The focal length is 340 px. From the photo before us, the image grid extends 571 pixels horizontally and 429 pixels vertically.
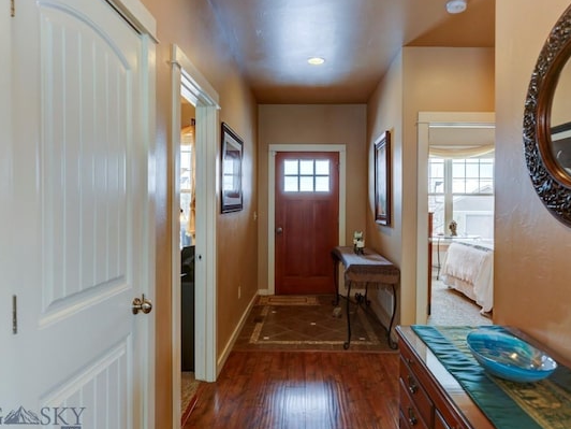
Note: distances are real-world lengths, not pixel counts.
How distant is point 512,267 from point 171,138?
1704 millimetres

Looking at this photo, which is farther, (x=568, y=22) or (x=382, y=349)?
(x=382, y=349)

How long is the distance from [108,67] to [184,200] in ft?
9.35

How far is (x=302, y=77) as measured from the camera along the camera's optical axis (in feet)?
12.7

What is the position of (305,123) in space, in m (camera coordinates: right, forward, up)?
(0.29, 4.96, 1.31)

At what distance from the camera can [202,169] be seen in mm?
2521

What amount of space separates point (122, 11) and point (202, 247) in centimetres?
157

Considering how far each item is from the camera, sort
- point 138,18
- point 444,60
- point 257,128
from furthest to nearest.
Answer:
point 257,128, point 444,60, point 138,18

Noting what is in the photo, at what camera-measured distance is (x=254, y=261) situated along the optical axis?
471cm

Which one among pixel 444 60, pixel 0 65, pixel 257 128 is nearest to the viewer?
pixel 0 65

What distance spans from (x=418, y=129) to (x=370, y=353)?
204 centimetres

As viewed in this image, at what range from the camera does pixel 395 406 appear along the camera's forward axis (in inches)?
87.8

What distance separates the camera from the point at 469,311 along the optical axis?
13.7 feet

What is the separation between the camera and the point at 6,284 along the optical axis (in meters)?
0.82

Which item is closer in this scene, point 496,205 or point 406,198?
point 496,205

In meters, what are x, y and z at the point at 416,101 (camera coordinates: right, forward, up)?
(1.17, 3.02, 1.00)

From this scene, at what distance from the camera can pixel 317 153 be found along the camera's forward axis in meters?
4.96

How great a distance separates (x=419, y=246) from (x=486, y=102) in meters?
1.41

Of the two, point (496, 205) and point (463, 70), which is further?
point (463, 70)

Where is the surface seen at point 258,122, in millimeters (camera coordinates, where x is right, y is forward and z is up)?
(-384, 4943, 1319)

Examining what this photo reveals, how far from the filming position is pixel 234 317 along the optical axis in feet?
11.0

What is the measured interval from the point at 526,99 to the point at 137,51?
156cm

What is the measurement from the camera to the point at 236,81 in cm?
346
